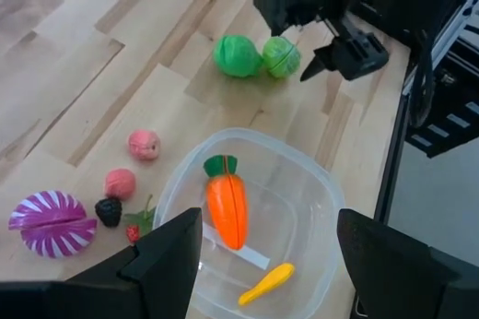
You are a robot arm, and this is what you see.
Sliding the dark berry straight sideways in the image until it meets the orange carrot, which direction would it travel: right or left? right
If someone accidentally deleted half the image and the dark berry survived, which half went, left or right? right
